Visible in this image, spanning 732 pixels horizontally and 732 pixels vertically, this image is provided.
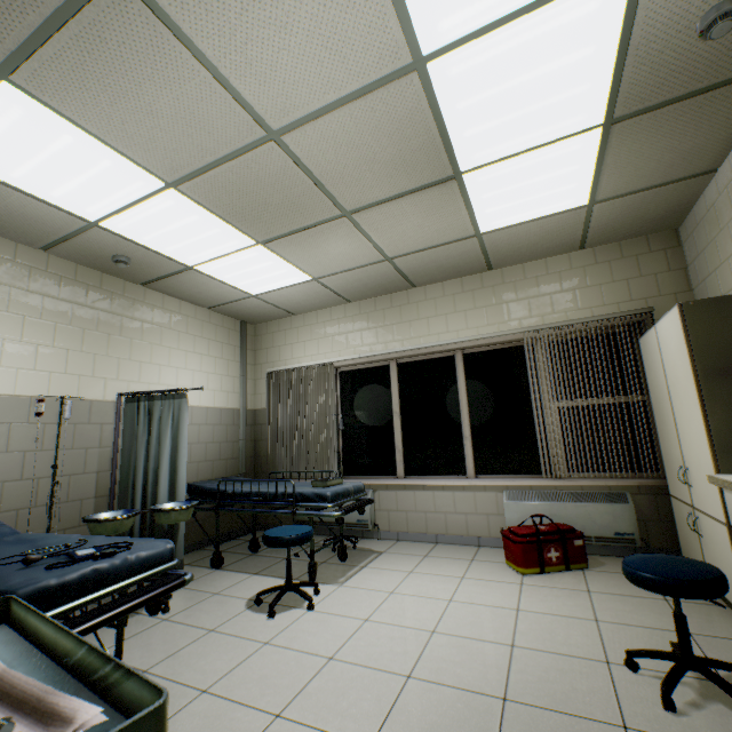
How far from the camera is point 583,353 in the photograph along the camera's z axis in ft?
13.9

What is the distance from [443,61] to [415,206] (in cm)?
128

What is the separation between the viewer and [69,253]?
12.1 feet

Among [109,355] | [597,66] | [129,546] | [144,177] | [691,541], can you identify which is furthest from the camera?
[109,355]

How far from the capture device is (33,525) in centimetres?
330

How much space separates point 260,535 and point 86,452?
8.38 feet

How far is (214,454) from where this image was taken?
5188mm

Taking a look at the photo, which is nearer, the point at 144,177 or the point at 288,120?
the point at 288,120

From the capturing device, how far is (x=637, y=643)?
2.21m

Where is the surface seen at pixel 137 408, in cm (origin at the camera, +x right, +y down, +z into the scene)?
(-240, 45, 386)

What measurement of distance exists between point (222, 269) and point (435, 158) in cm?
267

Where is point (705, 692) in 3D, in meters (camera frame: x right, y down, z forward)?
(1.65, 1.59, 1.79)

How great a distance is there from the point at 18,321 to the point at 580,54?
15.7ft

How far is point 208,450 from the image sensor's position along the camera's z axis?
5.11 metres

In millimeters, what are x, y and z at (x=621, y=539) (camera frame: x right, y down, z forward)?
(2499, 1694, 3578)

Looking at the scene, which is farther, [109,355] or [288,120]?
[109,355]

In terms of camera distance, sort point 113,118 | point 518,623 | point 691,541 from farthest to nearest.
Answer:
point 691,541, point 518,623, point 113,118

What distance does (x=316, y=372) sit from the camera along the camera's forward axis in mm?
5531

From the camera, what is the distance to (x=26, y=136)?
2318mm

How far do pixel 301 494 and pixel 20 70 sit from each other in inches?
135

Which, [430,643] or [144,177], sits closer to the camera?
[430,643]

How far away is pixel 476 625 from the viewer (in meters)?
2.52

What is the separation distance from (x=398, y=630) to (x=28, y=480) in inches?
136
